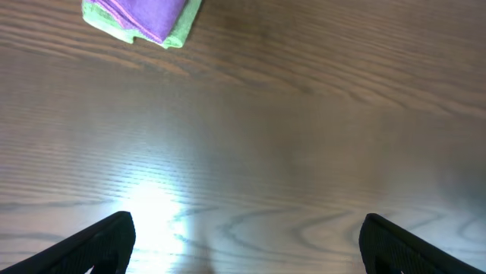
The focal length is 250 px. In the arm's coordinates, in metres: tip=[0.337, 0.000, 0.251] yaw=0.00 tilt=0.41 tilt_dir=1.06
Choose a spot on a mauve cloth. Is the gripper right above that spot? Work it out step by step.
Mauve cloth: pixel (147, 15)
Spot straight below the gripper: (205, 142)
Gap right in the picture ≈ -0.063 m
Gap up in the picture ≈ 0.145 m
Picture right, in the arm's axes = (cos(yaw), sin(yaw)) = (cos(0.00), sin(0.00)) = (1.000, 0.000)
Picture up, in the arm's axes = (-sin(yaw), cos(yaw)) = (0.000, 1.000)
Move = gap right · picture right + gap up · picture up = -0.063 · (1.000, 0.000) + 0.145 · (0.000, 1.000) = (-0.063, 0.145) m
Target = tip + move = (0.337, 0.000) + (-0.063, 0.145) = (0.274, 0.145) m
Length of the move = √((-0.063)² + 0.145²) = 0.158 m
Lined up (within 0.02 m)? 0.158 ≥ 0.02, so no
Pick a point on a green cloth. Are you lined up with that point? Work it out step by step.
Green cloth: pixel (96, 16)
Spot straight below the gripper: (205, 142)
Gap right in the picture ≈ -0.119 m
Gap up in the picture ≈ 0.146 m
Picture right, in the arm's axes = (cos(yaw), sin(yaw)) = (cos(0.00), sin(0.00)) = (1.000, 0.000)
Picture up, in the arm's axes = (-sin(yaw), cos(yaw)) = (0.000, 1.000)
Move = gap right · picture right + gap up · picture up = -0.119 · (1.000, 0.000) + 0.146 · (0.000, 1.000) = (-0.119, 0.146) m
Target = tip + move = (0.337, 0.000) + (-0.119, 0.146) = (0.218, 0.146) m
Length of the move = √((-0.119)² + 0.146²) = 0.188 m
Lined up (within 0.02 m)? 0.188 ≥ 0.02, so no
